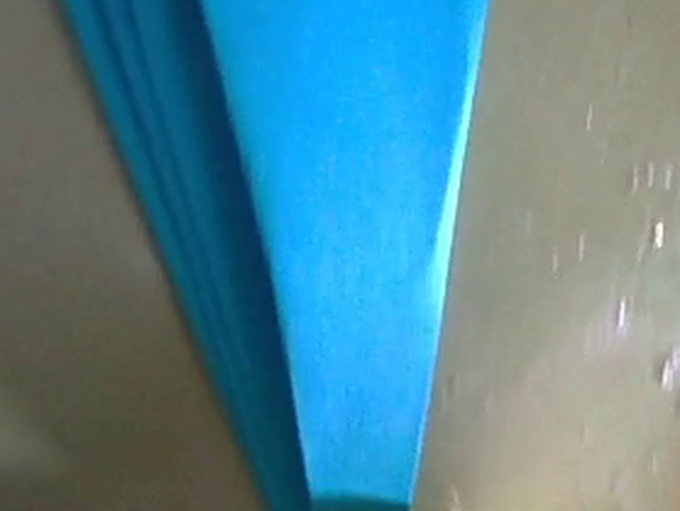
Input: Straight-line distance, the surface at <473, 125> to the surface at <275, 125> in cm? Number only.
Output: 2.1
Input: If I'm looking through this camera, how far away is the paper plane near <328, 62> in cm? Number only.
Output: 7.2
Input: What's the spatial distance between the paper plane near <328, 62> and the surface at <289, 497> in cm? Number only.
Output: 3.6
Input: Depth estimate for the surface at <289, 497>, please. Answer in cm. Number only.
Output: 8.2
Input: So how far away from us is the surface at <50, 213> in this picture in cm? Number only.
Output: 6.8
